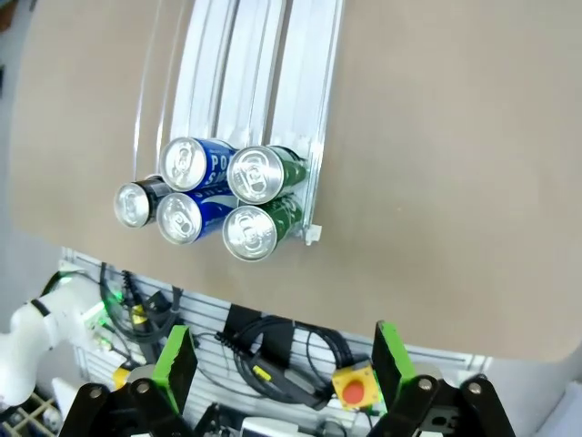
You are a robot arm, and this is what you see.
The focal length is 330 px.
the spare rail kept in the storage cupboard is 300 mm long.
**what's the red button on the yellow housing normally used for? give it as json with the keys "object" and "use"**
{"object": "red button on yellow housing", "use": "stopping a machine quickly in an emergency"}

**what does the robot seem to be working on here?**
handling or sorting drink cans

**How far is the emergency stop button at column 350, row 390 from me, looking through this camera? Use m.**
~0.513 m.

**Now determine: the surface at column 215, row 259 or the surface at column 321, row 344, which is farther from the camera?**
The surface at column 321, row 344.

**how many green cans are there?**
two green cans

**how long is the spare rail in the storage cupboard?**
300 mm

**What's the range from the camera to the surface at column 437, row 269? Use m.**
~0.401 m.

